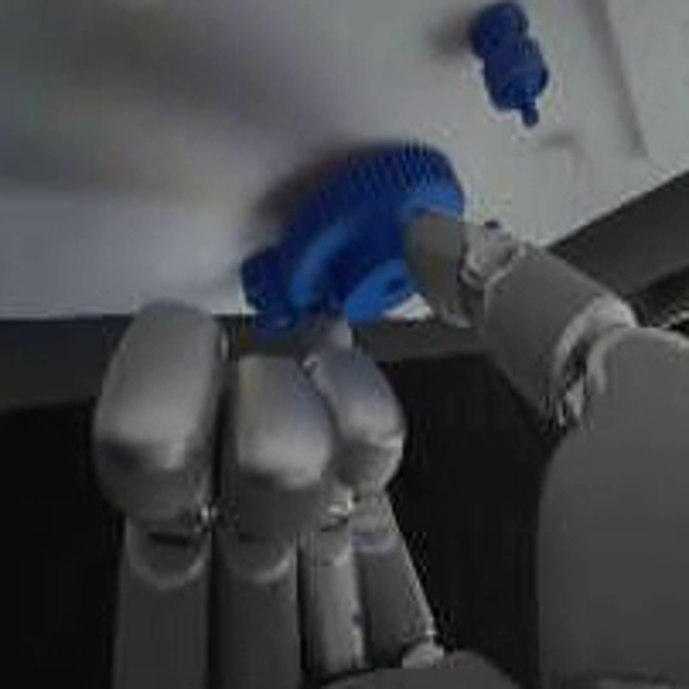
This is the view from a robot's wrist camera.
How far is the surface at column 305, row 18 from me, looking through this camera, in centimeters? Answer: 8.1 cm
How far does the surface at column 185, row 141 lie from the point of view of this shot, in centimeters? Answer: 10.1 cm
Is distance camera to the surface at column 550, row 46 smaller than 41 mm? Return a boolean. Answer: false
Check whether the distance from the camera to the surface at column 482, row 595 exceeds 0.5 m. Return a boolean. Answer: true
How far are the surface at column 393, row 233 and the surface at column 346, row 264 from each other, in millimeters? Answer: 16 mm
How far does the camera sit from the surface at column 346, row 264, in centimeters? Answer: 13.3 cm
